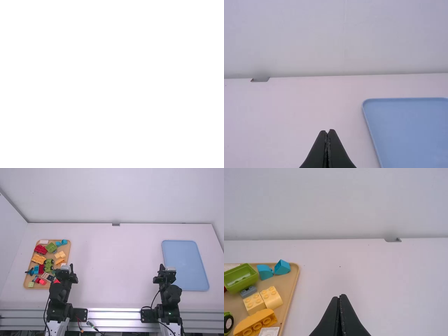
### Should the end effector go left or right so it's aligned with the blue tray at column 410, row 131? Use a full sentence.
To line up with the blue tray at column 410, row 131, the gripper must shift right.

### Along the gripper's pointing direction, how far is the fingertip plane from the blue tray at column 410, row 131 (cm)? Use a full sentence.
Along where the gripper points, the separation between its tips and the blue tray at column 410, row 131 is 18.6 centimetres.

